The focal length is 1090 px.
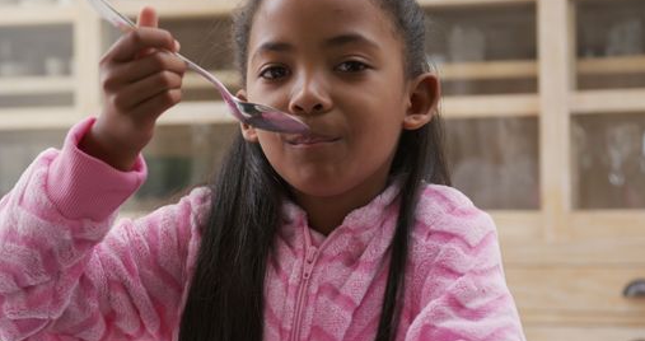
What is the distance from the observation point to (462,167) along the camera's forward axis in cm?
241

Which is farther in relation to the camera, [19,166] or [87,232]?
[19,166]

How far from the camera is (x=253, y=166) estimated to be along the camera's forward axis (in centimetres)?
87

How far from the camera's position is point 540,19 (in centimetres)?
229

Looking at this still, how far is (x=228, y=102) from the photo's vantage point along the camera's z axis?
0.75 m

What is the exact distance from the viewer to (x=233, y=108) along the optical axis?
2.44ft

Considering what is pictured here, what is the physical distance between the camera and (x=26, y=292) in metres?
0.75

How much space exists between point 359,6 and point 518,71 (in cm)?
161

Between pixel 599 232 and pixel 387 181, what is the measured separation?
4.92ft

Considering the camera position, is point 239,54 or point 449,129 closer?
point 239,54

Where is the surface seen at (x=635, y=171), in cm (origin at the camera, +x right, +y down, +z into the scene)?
(67, 0, 234)

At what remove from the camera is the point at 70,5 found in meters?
2.56

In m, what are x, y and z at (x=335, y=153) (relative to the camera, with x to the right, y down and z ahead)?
(0.01, -0.01, 0.75)

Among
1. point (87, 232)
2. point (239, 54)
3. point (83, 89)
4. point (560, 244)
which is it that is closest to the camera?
point (87, 232)

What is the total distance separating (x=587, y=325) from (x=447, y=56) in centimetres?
68

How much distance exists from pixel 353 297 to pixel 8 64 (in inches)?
80.9

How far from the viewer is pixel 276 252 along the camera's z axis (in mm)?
835

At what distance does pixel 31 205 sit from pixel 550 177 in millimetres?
1709

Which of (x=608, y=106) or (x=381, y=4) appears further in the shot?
(x=608, y=106)

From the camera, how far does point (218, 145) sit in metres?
2.52

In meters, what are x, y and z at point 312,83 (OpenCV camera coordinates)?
(-0.01, -0.06, 0.74)

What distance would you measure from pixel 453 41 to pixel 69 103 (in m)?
0.91

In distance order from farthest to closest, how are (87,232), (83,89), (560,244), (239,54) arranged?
(83,89), (560,244), (239,54), (87,232)
